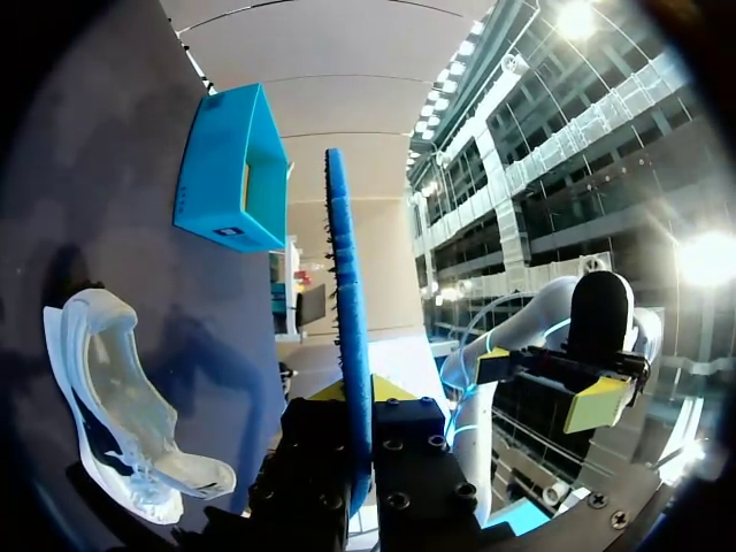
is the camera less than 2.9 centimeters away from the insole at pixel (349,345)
no
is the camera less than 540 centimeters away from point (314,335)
yes
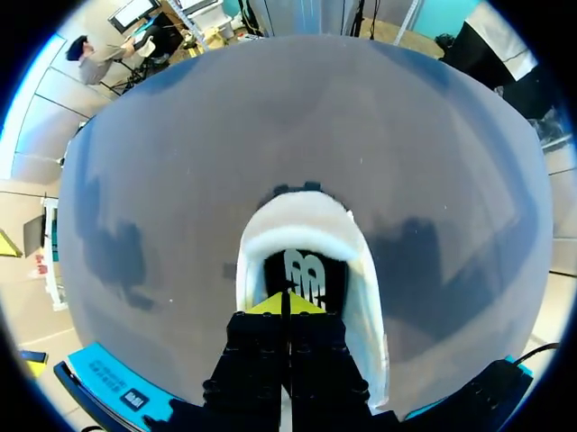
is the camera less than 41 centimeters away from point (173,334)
yes
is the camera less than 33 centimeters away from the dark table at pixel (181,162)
yes
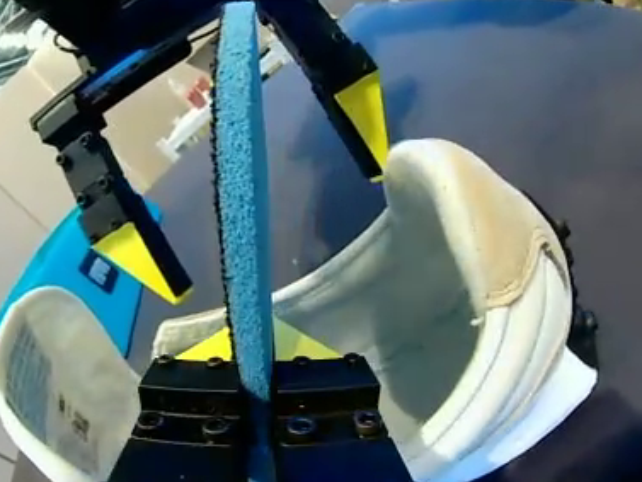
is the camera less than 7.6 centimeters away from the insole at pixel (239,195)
yes
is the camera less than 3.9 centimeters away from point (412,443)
no
